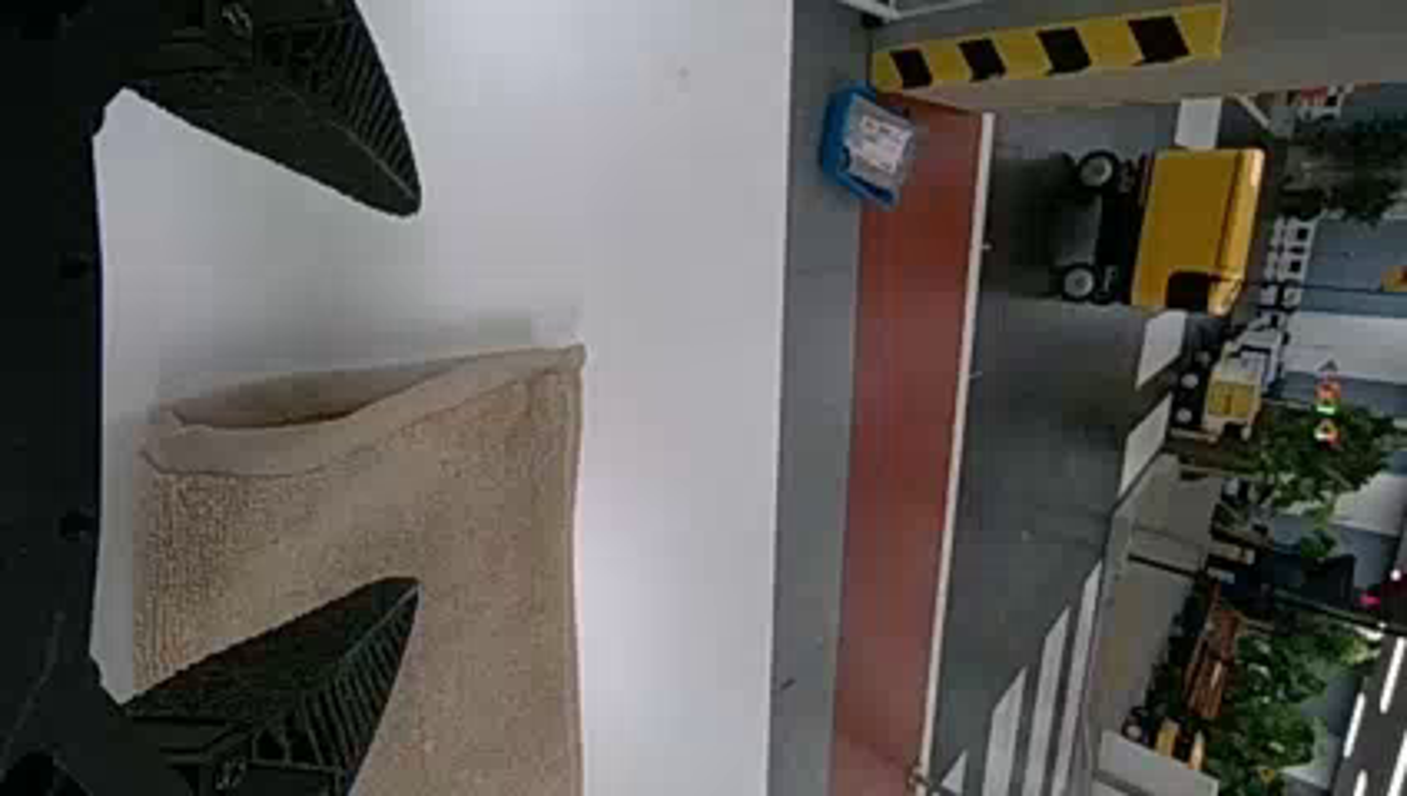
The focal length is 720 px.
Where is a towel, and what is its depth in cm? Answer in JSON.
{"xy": [482, 548], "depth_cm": 30.1}
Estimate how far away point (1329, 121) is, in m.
10.70
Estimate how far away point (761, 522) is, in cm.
46.8
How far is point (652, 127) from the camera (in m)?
0.34
